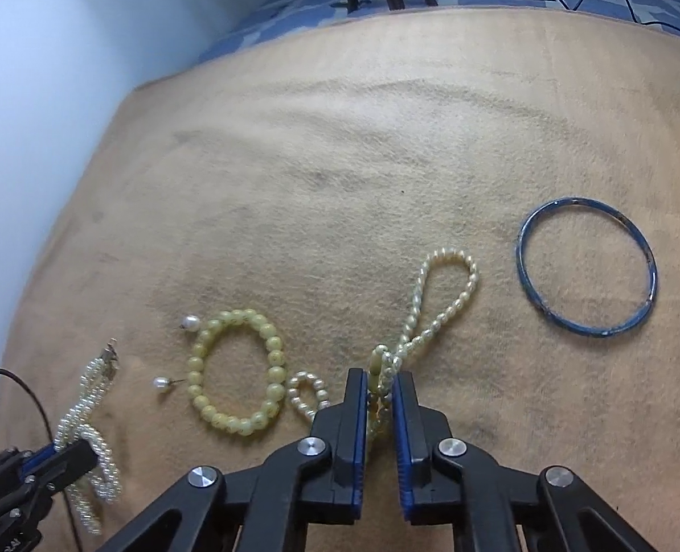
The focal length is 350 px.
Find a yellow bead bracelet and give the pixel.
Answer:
[236,370]

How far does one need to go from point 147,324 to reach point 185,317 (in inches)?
1.41

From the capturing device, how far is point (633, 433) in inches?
3.41

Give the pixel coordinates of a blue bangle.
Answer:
(587,273)

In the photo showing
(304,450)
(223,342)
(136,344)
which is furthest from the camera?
(136,344)

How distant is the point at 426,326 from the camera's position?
139mm

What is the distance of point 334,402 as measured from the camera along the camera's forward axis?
136 millimetres

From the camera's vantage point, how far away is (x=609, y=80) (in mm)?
171

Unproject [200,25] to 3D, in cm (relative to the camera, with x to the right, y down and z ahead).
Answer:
(-28.8, -49.3, 52.5)

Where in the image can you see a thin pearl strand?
(439,295)

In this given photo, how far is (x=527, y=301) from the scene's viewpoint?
129 millimetres

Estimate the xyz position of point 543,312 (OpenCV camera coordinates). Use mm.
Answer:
(81, 14, 124)

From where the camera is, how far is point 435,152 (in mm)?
184

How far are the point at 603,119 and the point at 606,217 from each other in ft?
0.272

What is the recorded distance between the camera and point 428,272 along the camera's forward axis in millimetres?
151

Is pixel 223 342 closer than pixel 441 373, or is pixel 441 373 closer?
pixel 441 373

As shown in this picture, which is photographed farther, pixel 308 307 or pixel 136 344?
pixel 136 344

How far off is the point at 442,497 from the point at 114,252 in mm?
294

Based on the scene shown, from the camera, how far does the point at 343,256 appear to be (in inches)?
6.69

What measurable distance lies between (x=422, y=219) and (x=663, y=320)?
0.407ft
